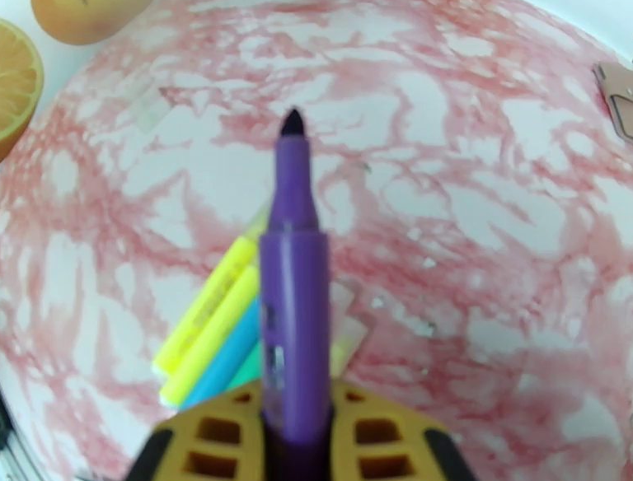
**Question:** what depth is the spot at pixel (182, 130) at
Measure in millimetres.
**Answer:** The camera is 260 millimetres from the spot at pixel (182, 130).

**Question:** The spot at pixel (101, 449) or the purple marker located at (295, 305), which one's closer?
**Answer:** Should be the purple marker located at (295, 305).

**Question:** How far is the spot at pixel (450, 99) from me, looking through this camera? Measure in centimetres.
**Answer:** About 22.9 centimetres.

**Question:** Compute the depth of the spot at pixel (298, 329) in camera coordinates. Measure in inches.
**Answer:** Approximately 2.4 inches.

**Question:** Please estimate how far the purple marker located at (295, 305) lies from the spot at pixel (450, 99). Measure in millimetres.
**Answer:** Around 231 millimetres.

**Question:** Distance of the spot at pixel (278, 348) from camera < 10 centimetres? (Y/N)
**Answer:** Y

